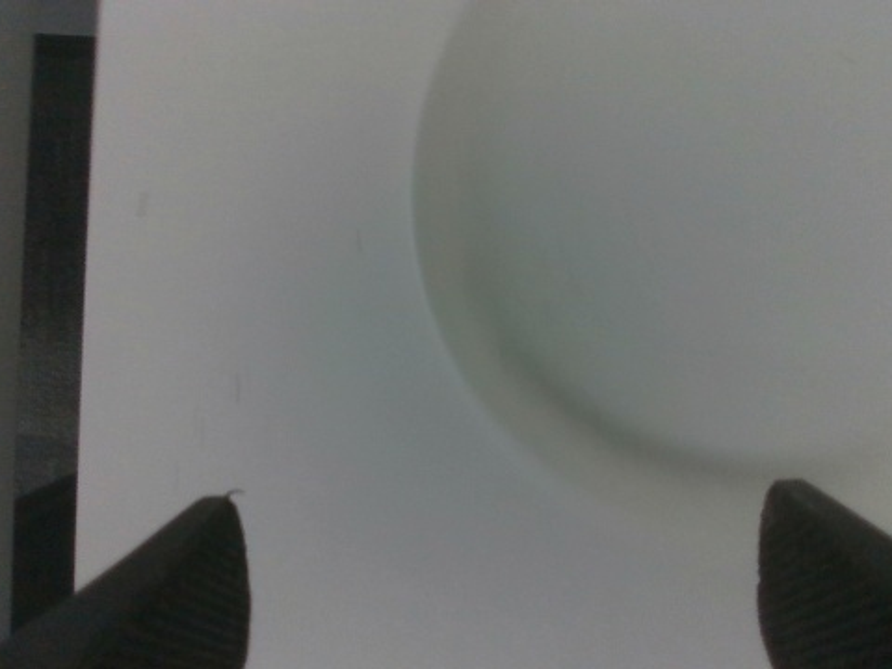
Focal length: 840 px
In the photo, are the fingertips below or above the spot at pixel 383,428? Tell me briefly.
The fingertips appear below the spot at pixel 383,428 in the photo.
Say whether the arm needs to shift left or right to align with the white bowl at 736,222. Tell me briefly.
For alignment with the white bowl at 736,222, the direction of travel is right.
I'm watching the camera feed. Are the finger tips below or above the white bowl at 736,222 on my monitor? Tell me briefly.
In the frame, the finger tips are below the white bowl at 736,222.
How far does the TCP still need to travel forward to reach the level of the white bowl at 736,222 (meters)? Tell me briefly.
The approach-axis offset between the TCP and the white bowl at 736,222 is 0.14 meters.
